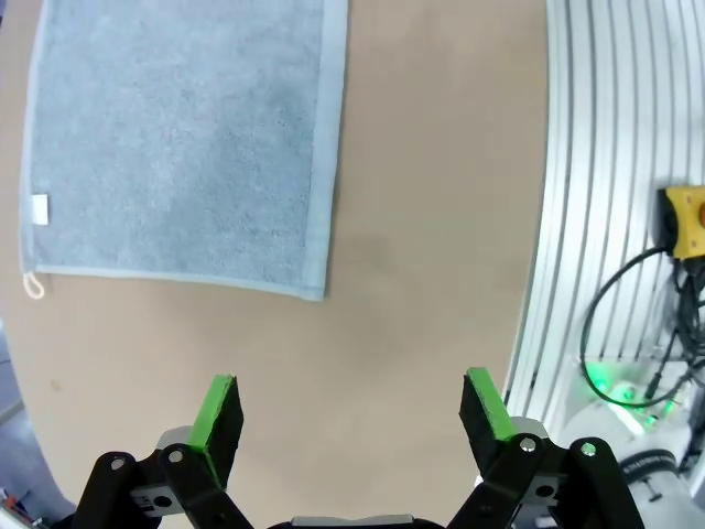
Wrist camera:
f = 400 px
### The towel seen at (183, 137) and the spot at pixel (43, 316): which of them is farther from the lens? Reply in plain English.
Of the towel seen at (183, 137) and the spot at pixel (43, 316), the one farther from the camera is the spot at pixel (43, 316).

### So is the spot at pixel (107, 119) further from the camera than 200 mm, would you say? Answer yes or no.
yes

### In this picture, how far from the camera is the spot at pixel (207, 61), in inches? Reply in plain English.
The distance from the camera to the spot at pixel (207, 61) is 10.8 in.

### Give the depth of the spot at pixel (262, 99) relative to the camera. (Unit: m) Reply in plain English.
The camera sees the spot at pixel (262, 99) at a depth of 0.277 m.

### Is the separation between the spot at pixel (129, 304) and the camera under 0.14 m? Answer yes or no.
no

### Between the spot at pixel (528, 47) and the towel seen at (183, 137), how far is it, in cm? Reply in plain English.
From the towel seen at (183, 137) to the spot at pixel (528, 47) it is 27.6 cm.

